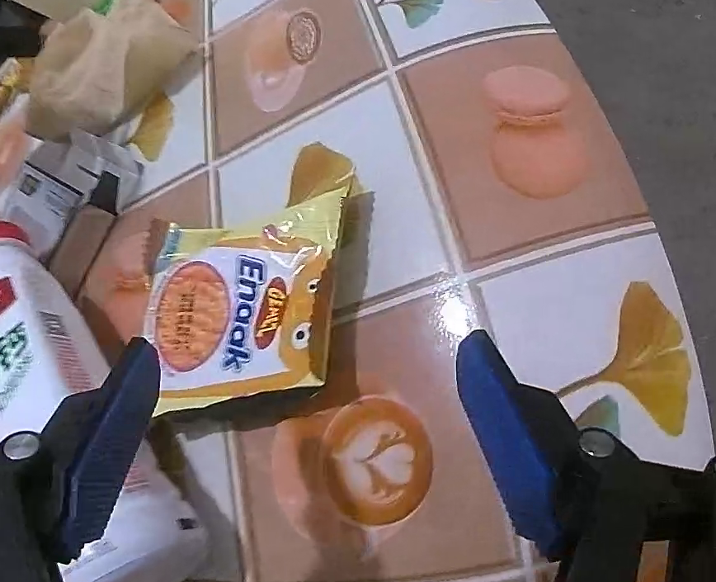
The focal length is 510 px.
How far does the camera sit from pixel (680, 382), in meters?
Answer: ~0.145 meters
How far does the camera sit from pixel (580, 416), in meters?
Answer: ~0.143 meters
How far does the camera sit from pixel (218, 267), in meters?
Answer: ~0.194 meters
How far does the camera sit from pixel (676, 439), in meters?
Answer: ~0.139 meters
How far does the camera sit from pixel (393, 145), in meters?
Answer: ~0.195 meters
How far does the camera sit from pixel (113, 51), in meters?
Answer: ~0.270 meters
